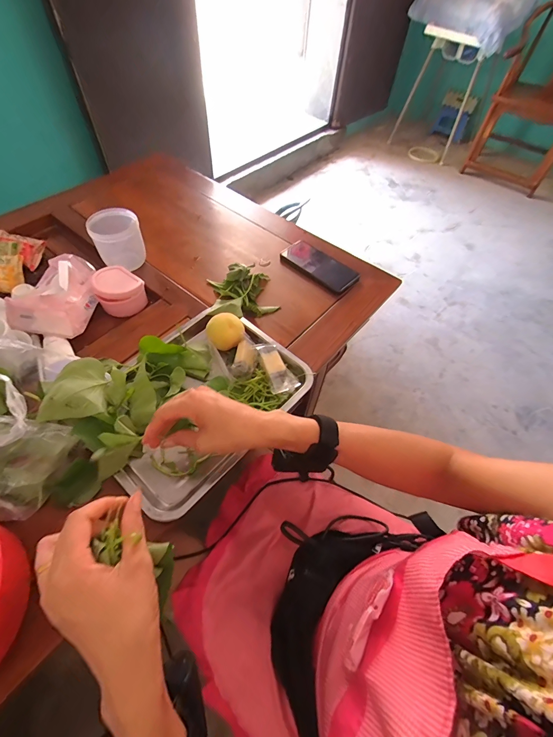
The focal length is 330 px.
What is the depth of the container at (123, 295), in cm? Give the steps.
Edge pixels: (92, 291), (145, 291)
Real size ≈ 10.1 cm
Apparent size = 145 - 92 = 53 px
Distance = focal length * real size / apparent size = 330 * 10.1 / 53 = 62.9 cm
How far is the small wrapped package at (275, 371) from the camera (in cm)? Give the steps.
Edge pixels: (266, 344), (289, 392)
Real size ≈ 8.6 cm
Apparent size = sqrt((289 - 266)^2 + (392 - 344)^2) = 53 px
Distance = focal length * real size / apparent size = 330 * 8.6 / 53 = 53.5 cm
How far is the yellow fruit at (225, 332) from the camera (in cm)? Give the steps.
Edge pixels: (205, 331), (245, 331)
Real size ≈ 6.6 cm
Apparent size = 245 - 205 = 40 px
Distance = focal length * real size / apparent size = 330 * 6.6 / 40 = 54.5 cm
